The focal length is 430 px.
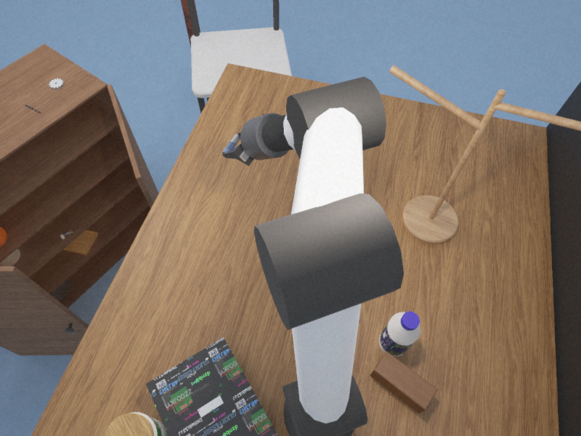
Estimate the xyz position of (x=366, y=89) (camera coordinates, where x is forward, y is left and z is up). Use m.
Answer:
(0.568, -0.100, 0.169)

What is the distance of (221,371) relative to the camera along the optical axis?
2.536 feet

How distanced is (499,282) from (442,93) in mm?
1868

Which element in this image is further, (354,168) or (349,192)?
(354,168)

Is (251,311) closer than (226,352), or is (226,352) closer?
(226,352)

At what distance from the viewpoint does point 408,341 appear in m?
0.759

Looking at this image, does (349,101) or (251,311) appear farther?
(251,311)

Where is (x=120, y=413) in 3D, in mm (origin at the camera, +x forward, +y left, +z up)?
(788, 310, -355)

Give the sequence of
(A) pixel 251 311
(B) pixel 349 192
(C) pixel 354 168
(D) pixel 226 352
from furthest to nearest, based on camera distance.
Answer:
(A) pixel 251 311
(D) pixel 226 352
(C) pixel 354 168
(B) pixel 349 192

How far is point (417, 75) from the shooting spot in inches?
102.54

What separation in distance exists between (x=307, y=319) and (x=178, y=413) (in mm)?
486

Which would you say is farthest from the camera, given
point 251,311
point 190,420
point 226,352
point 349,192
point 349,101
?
point 251,311

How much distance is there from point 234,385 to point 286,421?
0.362 ft

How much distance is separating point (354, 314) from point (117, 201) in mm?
1498

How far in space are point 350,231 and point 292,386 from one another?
0.414 metres

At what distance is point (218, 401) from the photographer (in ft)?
2.453

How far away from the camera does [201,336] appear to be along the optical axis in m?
0.862

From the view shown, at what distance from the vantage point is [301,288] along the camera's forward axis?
1.150ft

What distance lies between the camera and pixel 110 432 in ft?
2.182

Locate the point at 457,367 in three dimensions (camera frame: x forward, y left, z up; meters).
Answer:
(0.838, -0.323, -0.289)

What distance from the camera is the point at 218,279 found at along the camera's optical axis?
0.926 meters

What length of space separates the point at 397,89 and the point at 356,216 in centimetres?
236.1

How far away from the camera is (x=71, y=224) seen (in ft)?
5.446
